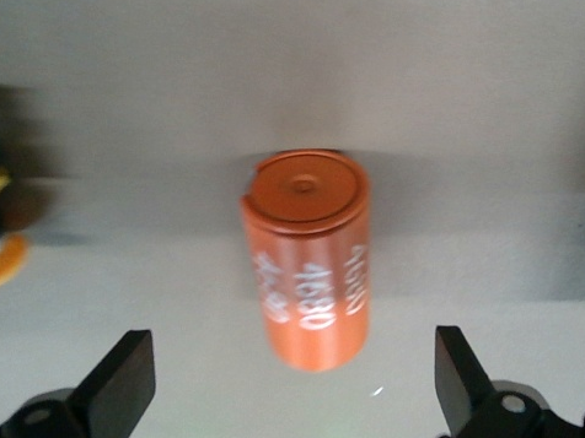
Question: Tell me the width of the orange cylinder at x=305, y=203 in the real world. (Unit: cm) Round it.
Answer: 4 cm, roughly.

